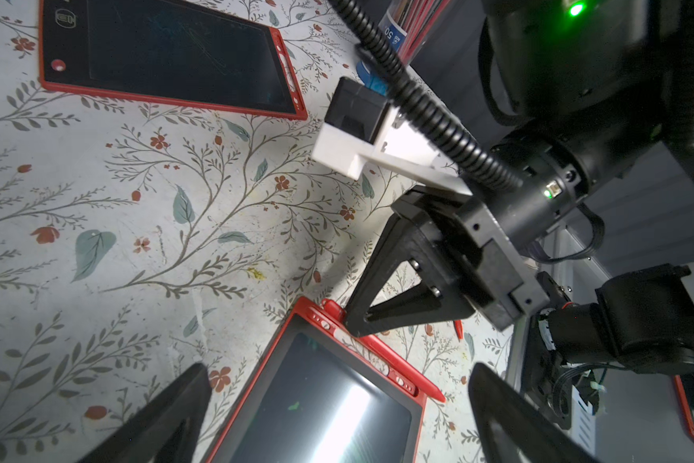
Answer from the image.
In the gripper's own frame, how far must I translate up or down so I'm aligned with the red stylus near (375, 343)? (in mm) Down by 97 mm.
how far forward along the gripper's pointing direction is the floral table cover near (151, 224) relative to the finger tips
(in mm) 111 mm.
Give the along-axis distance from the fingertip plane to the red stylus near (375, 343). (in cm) 9.6 cm.
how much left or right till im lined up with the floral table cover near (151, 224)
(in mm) Left by 136 mm.
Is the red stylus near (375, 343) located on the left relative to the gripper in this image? No.
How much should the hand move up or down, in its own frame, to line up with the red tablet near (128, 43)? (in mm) Up by 117 mm.
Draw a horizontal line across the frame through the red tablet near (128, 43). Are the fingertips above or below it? Below.
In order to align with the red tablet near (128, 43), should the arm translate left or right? Left.
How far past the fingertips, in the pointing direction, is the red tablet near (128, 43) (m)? 0.223 m.
